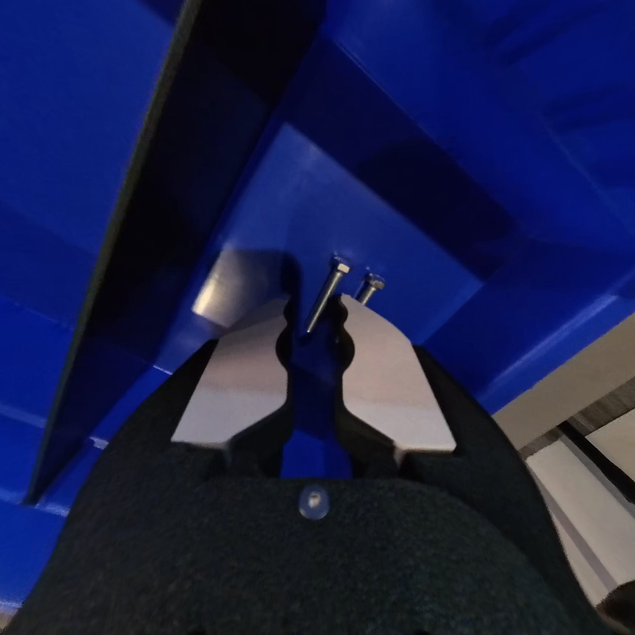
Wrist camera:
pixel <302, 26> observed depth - 3.2 in
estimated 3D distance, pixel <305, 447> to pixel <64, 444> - 5.2 in
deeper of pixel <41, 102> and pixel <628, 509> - pixel <628, 509>
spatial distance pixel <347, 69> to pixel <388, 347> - 4.2 in
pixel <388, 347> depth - 3.6 in
